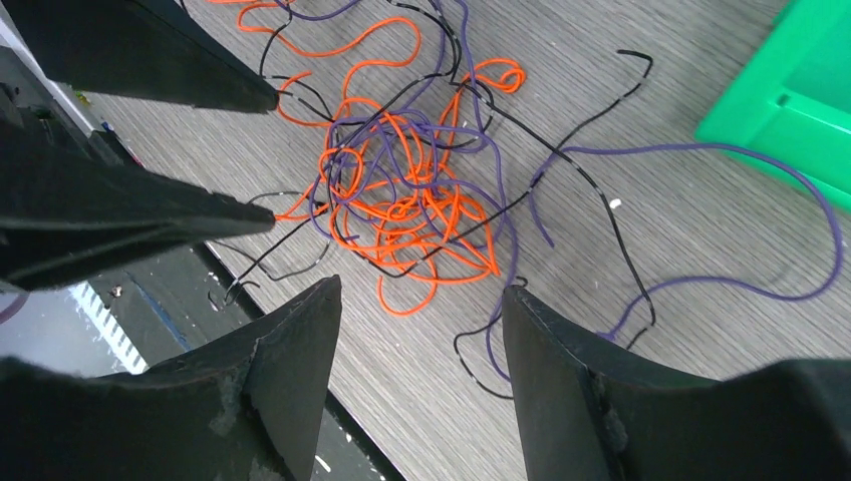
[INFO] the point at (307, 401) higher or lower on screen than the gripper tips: lower
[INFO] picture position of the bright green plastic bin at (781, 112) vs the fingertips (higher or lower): higher
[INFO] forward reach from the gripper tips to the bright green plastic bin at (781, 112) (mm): 33
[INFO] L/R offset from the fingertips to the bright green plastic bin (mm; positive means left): -111
